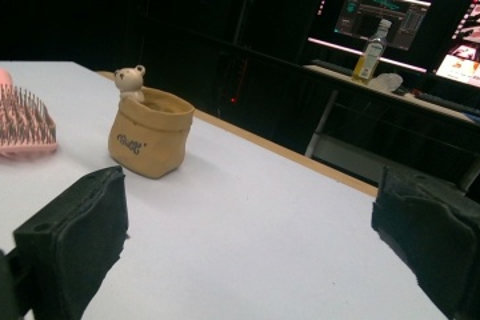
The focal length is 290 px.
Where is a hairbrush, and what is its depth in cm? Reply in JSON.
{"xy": [10, 120], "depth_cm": 28.2}
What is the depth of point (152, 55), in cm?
153.6
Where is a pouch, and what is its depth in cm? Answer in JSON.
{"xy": [150, 134], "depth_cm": 28.6}
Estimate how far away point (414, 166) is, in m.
1.562
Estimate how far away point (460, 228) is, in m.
0.063
